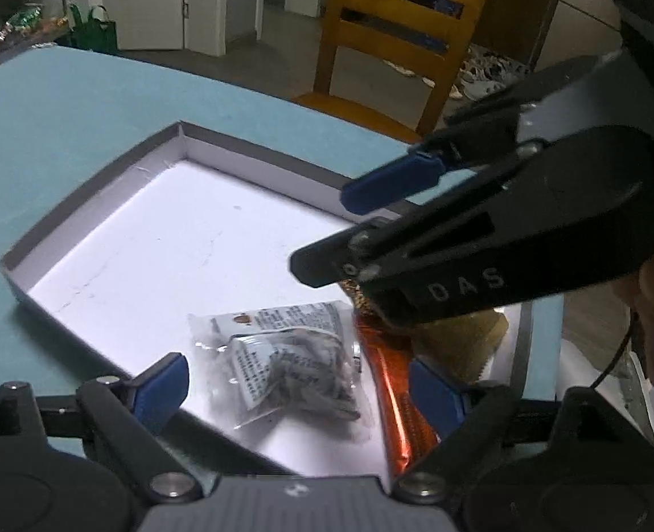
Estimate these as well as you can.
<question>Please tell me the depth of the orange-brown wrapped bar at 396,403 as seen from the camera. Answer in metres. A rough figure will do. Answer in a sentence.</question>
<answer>The z-distance from the camera to the orange-brown wrapped bar at 396,403 is 0.20 metres.</answer>
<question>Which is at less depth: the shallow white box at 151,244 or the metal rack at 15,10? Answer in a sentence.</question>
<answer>Measured from the camera, the closer of the shallow white box at 151,244 and the metal rack at 15,10 is the shallow white box.</answer>
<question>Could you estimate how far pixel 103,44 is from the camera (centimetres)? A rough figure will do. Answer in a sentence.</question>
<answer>The camera is separated from pixel 103,44 by 125 centimetres.</answer>
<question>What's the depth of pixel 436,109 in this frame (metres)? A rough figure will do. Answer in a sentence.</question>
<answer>Relative to the camera, pixel 436,109 sits at a depth of 0.98 metres.</answer>
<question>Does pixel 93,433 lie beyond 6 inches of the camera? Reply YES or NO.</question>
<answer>NO</answer>
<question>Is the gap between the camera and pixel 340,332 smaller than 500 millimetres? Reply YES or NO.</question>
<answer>YES</answer>
